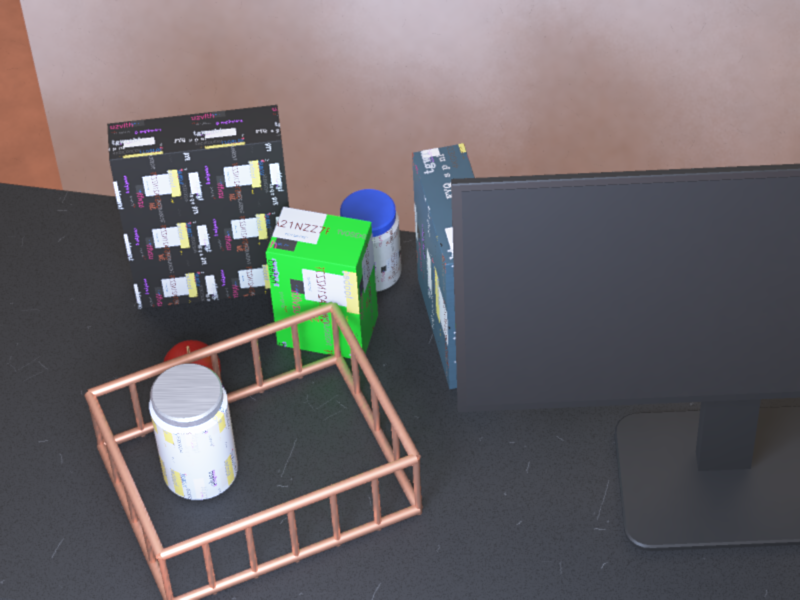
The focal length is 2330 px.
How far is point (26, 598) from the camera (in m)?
2.372
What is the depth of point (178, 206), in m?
2.478
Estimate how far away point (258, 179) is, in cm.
246.0
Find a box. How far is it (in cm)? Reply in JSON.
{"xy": [322, 276], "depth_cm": 244.7}
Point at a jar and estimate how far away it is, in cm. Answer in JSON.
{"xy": [193, 431], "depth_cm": 234.1}
